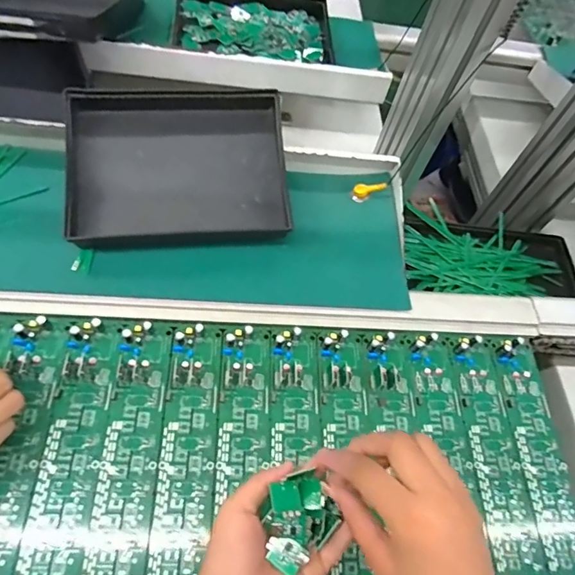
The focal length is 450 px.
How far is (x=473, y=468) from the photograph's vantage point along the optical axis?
426 mm

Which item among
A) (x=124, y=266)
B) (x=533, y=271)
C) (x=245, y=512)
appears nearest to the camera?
(x=245, y=512)

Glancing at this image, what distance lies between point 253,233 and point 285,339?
130 mm

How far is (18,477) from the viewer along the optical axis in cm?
37.3

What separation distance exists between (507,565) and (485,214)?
60.3 cm

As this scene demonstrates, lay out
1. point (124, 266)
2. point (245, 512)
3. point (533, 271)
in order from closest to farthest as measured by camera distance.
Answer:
point (245, 512)
point (124, 266)
point (533, 271)

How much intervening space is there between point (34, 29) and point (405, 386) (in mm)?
527

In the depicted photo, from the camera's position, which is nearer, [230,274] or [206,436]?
[206,436]

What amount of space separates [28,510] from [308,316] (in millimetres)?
297

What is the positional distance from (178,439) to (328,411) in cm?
14.1

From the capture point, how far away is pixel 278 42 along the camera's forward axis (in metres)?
0.69

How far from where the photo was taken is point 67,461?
1.254ft

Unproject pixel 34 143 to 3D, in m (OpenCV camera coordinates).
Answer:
(-0.298, -0.170, 0.536)

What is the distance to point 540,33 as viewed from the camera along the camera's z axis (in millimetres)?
853

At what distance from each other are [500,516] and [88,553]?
350 mm

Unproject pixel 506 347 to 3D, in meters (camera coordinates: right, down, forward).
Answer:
(0.234, 0.064, 0.486)

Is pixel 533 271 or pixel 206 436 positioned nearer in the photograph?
pixel 206 436

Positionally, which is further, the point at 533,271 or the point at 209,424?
the point at 533,271

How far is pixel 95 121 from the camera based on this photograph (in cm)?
49.6

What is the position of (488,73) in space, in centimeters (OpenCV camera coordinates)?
(38.0, -40.6, 86.2)

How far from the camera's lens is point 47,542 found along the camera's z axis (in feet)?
1.15

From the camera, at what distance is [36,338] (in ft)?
1.41

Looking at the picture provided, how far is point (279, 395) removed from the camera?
17.13 inches
